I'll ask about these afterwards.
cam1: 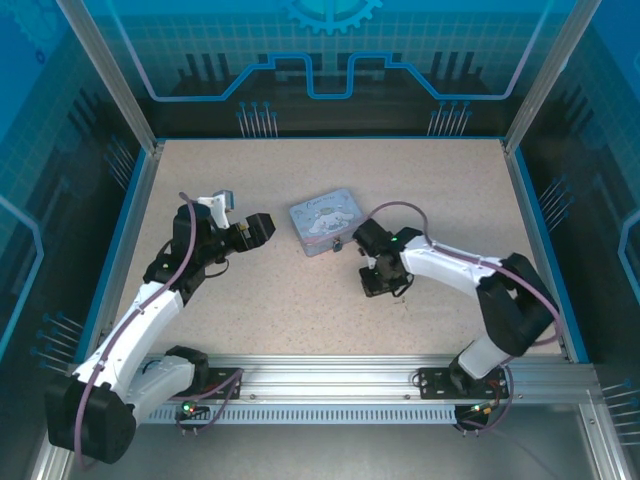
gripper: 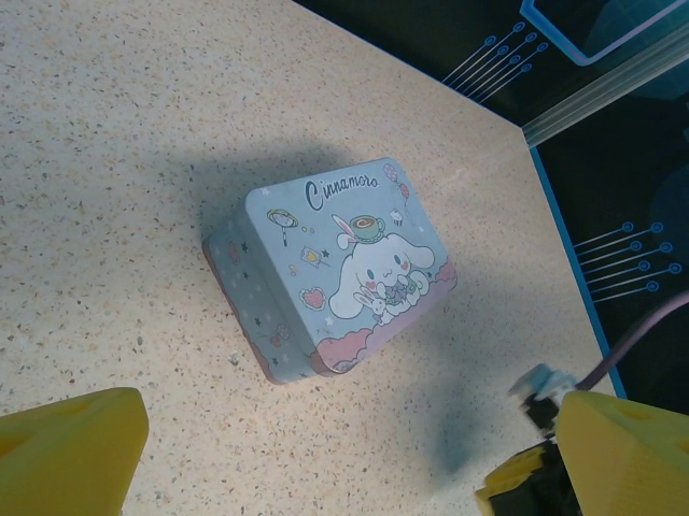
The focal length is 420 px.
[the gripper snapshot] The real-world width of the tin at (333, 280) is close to 127 mm.
